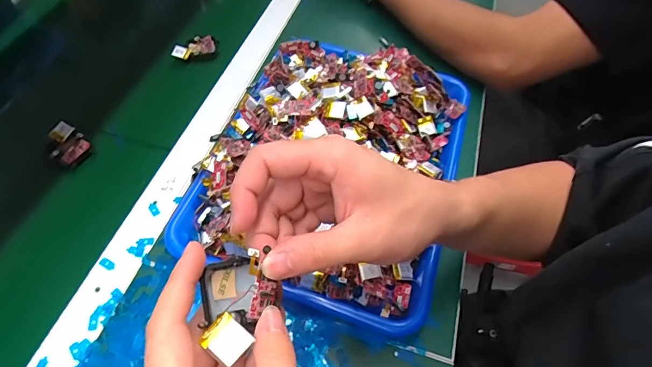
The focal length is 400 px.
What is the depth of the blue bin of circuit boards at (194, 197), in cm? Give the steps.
Opposite edges: (168, 222), (427, 318)
Actual size ≈ 28.9 cm
Size in the image = √((427 − 168)² + (318 − 222)²) = 276 px
Distance from the camera = focal length × actual size ÷ size in the image = 400 × 28.9 ÷ 276 = 41.9 cm
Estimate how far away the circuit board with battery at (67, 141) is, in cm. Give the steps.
Opposite edges: (49, 131), (85, 160)
Actual size ≈ 5.2 cm
Size in the image = √((85 − 49)² + (160 − 131)²) = 46 px
Distance from the camera = focal length × actual size ÷ size in the image = 400 × 5.2 ÷ 46 = 45.2 cm
